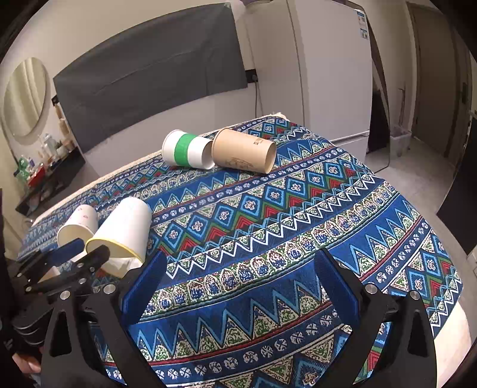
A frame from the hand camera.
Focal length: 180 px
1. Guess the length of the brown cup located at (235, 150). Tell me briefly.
The object referred to as the brown cup located at (235, 150) is roughly 10.1 centimeters long.
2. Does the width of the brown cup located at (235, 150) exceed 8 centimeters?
No
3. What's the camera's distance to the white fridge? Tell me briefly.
The z-distance from the camera to the white fridge is 48.2 centimeters.
